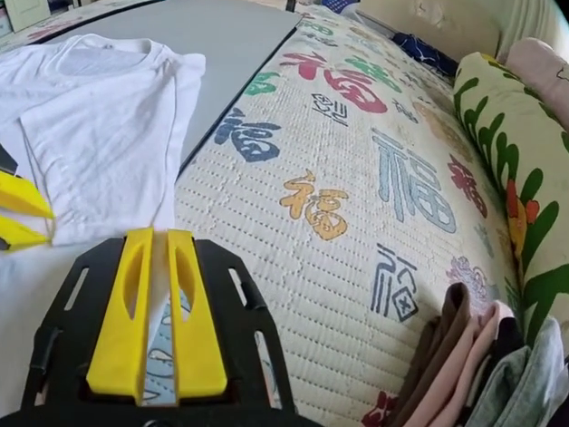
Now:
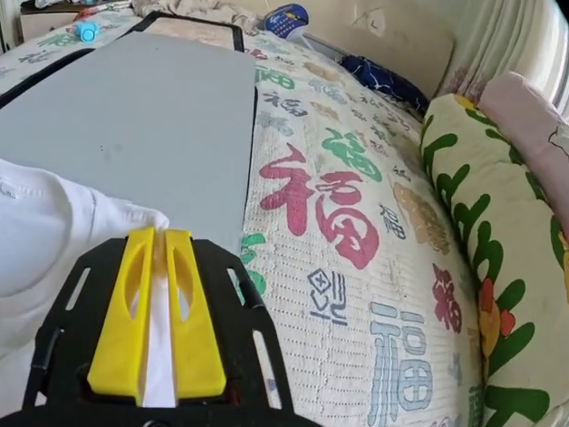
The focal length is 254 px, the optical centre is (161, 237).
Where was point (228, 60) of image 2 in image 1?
[277, 14]
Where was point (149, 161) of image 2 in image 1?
[200, 39]
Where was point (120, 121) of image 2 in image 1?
[182, 26]
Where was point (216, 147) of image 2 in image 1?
[250, 40]
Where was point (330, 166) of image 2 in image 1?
[347, 68]
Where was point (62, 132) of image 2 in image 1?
[140, 28]
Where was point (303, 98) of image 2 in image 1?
[338, 40]
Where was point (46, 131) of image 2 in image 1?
[129, 28]
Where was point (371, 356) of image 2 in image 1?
[375, 155]
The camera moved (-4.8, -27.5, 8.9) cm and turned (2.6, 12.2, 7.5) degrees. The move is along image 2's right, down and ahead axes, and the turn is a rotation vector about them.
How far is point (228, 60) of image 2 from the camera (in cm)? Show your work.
Match in image 1: (277, 14)
Lens distortion: too large to triangulate
Depth ≈ 68.3 cm
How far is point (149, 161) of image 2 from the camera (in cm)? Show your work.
Match in image 1: (200, 39)
Lens distortion: too large to triangulate
Depth ≈ 35.6 cm
